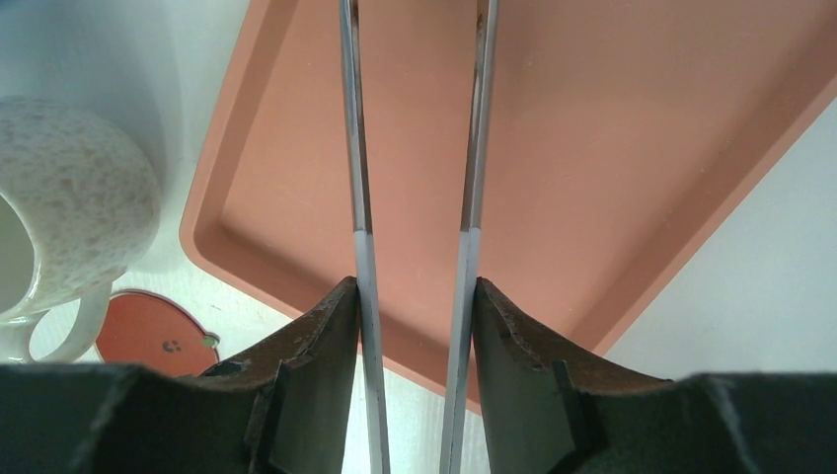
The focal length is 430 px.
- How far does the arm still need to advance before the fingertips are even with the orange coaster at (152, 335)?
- 0.04 m.
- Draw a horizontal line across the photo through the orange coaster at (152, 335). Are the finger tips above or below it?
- Above.
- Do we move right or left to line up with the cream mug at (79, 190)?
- Left.
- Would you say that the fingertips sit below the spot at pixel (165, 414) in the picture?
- No.
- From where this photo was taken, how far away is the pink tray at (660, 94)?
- 0.20 m.
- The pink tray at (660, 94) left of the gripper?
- No.
